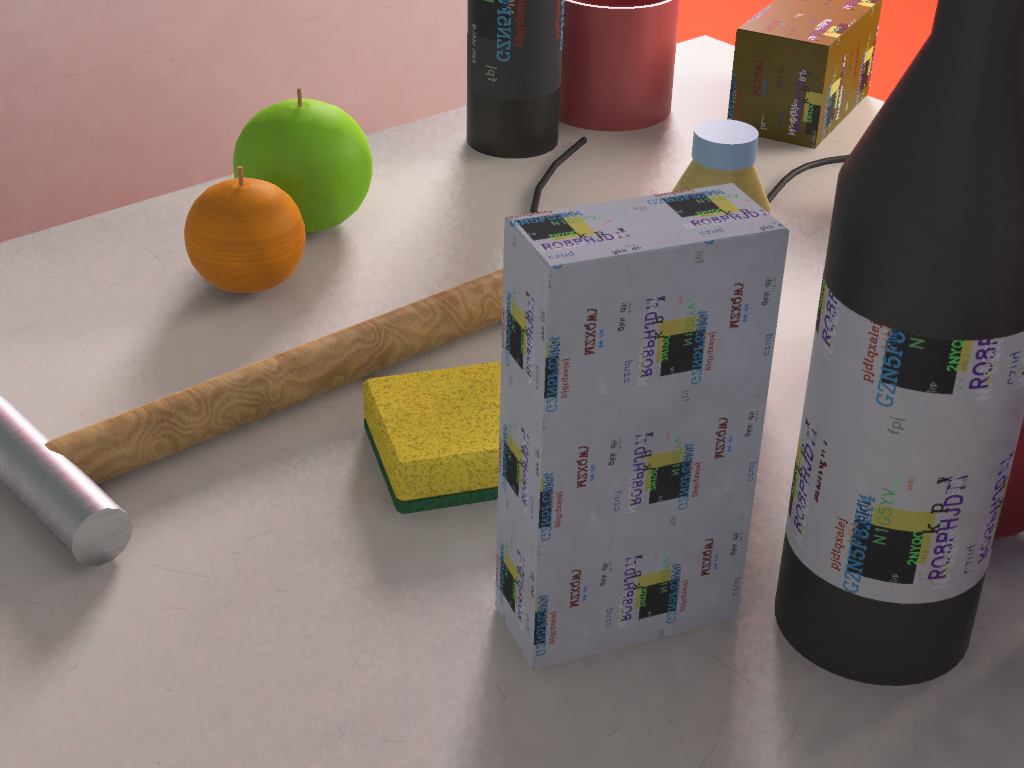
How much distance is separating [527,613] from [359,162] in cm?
36.4

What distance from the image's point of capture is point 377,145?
995 mm

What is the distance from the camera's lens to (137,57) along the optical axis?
1.112 m

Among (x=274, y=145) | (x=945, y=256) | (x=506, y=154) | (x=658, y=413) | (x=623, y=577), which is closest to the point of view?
(x=945, y=256)

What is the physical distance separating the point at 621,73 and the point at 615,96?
16 mm

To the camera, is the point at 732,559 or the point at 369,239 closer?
the point at 732,559

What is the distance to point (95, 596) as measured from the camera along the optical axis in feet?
2.002

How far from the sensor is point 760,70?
39.35 inches

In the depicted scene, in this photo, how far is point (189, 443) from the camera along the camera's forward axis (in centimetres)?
68.9

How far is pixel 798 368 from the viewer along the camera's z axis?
30.37 inches

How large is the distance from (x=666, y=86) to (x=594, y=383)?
0.552 m

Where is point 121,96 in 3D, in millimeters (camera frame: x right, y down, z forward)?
(-283, -208, 1116)

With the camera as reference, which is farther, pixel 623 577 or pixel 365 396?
pixel 365 396

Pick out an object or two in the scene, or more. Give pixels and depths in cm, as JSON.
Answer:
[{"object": "mug", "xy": [617, 63], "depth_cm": 99.9}]

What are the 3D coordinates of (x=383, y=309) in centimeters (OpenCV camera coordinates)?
(-6.8, -3.9, 81.2)

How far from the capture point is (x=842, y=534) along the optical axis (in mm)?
552

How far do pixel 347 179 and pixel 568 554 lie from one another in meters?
0.361

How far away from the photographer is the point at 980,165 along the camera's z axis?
476 mm
